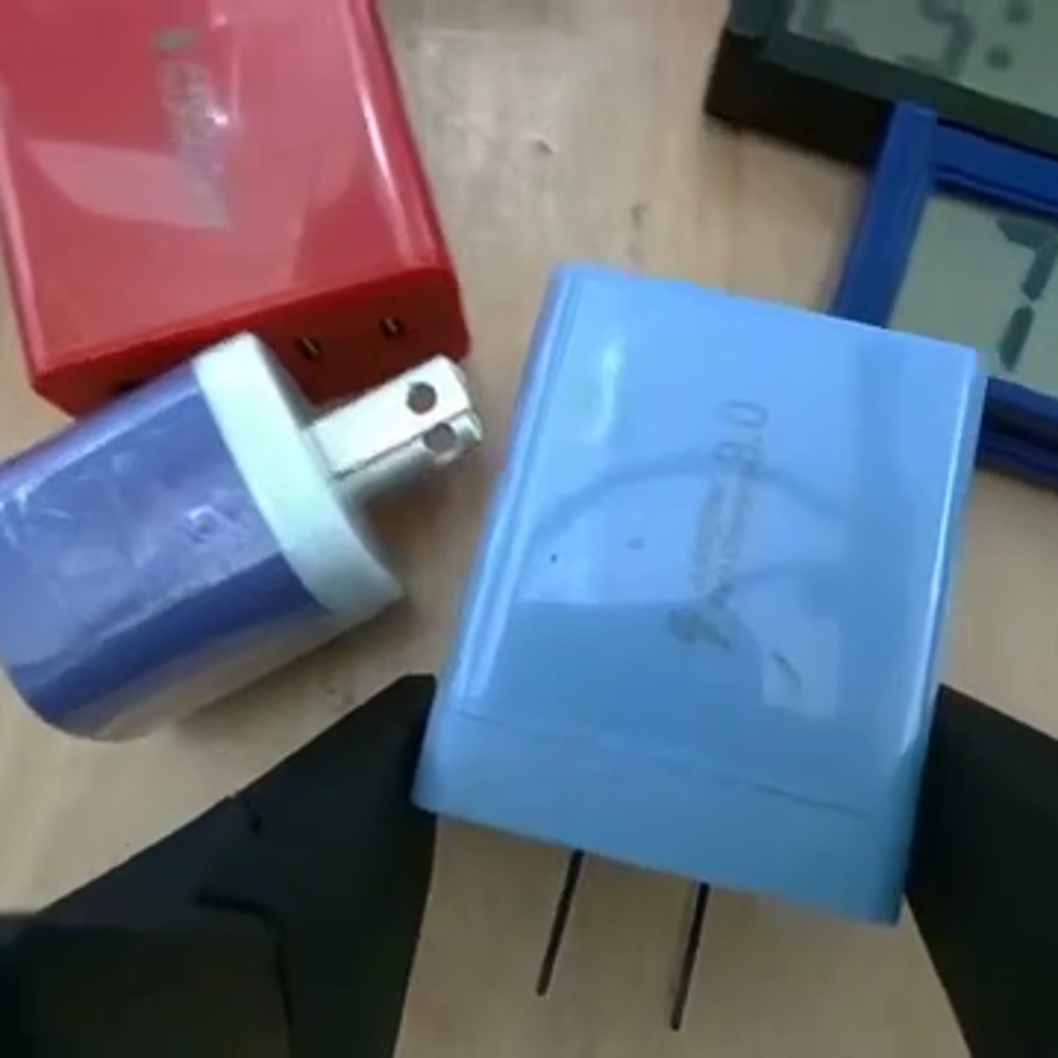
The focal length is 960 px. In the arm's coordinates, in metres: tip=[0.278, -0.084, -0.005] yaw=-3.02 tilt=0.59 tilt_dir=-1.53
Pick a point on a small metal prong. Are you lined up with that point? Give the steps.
Small metal prong: at (556, 938)
Where the gripper would land: (648, 704)
Error right in the picture ~ -0.010 m
Error up in the picture ~ -0.027 m
Picture right, in the arm's axes = (cos(yaw), sin(yaw)) = (cos(-3.02), sin(-3.02)) = (-0.993, -0.121)
Picture up, in the arm's axes = (-sin(yaw), cos(yaw)) = (0.121, -0.993)
Move = error right * picture right + error up * picture up = -0.010 * (-0.993, -0.121) + (-0.027) * (0.121, -0.993) = (0.007, 0.028) m
New position = tip + move = (0.278, -0.084) + (0.007, 0.028) = (0.285, -0.056) m
Distance to move = sqrt(0.007**2 + 0.028**2) = 0.029 m
Lined up (within 0.02 m)? 0.029 >= 0.02, so no
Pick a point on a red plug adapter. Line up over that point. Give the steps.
Red plug adapter: at (210, 186)
Where the gripper would land: (648, 704)
Error right in the picture ~ -0.050 m
Error up in the picture ~ 0.054 m
Picture right, in the arm's axes = (cos(yaw), sin(yaw)) = (cos(-3.02), sin(-3.02)) = (-0.993, -0.121)
Picture up, in the arm's axes = (-sin(yaw), cos(yaw)) = (0.121, -0.993)
Move = error right * picture right + error up * picture up = -0.050 * (-0.993, -0.121) + 0.054 * (0.121, -0.993) = (0.056, -0.048) m
New position = tip + move = (0.278, -0.084) + (0.056, -0.048) = (0.334, -0.132) m
Distance to move = sqrt(0.056**2 + (-0.048)**2) = 0.074 m
Lined up already (within 0.02 m)? 0.074 >= 0.02, so no
